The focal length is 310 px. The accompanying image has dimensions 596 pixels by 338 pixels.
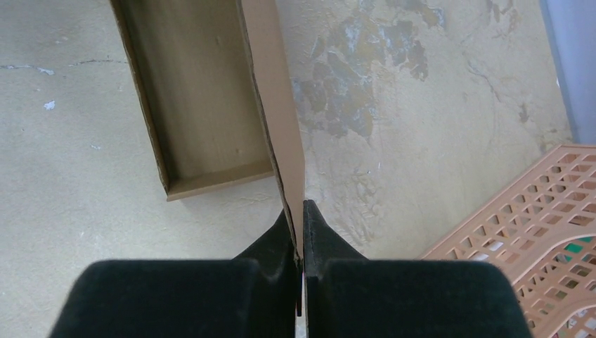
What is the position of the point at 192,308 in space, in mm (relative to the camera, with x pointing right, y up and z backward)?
(-11, -14, -31)

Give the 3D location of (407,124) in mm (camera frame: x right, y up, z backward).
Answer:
(102, 49, -300)

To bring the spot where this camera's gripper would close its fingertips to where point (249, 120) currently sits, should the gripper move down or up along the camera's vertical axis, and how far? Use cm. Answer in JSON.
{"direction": "up", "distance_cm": 5.9}

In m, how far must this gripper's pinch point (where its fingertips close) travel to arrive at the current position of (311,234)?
0.05

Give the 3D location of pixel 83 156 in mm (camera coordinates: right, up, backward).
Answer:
(-154, 12, -211)

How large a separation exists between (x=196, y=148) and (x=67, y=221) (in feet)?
0.33

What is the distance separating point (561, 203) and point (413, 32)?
0.730 feet

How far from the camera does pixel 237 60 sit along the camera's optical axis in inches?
9.38

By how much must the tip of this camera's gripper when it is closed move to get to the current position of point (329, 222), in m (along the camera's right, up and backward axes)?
(0.026, -0.030, -0.134)

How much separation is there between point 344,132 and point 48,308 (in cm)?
26.3

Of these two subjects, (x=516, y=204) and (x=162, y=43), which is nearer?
(x=162, y=43)

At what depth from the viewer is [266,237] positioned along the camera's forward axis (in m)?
0.10

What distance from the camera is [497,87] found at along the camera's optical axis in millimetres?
335

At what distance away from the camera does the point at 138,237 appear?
22.9cm

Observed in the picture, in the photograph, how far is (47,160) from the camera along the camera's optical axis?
0.20 m

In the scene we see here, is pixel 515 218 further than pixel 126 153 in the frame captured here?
Yes

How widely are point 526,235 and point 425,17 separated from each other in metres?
0.23

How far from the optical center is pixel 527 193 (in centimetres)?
33.2

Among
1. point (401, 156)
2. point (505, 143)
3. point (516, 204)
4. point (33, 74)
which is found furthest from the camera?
point (505, 143)

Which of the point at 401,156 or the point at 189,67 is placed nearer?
the point at 189,67

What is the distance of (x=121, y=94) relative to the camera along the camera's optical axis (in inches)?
8.43

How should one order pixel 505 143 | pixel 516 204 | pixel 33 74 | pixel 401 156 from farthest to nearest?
pixel 505 143
pixel 516 204
pixel 401 156
pixel 33 74

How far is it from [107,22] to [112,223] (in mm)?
141

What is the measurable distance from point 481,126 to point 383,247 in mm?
172

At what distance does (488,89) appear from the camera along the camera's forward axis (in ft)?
1.08

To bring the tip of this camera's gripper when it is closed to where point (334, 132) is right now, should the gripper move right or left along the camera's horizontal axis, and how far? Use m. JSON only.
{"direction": "right", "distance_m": 0.029}

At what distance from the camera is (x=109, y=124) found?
0.702 feet
